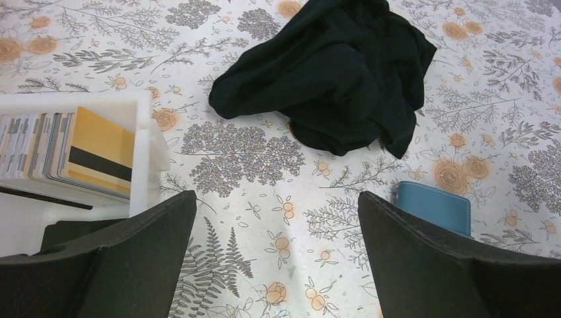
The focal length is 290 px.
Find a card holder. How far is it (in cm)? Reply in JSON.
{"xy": [434, 206], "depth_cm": 28.4}
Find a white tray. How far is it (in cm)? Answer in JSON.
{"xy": [144, 156], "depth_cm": 20.7}
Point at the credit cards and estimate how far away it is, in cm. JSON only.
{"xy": [66, 149], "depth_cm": 20.2}
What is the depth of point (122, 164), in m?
0.240
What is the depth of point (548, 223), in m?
0.320
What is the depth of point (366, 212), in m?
0.137
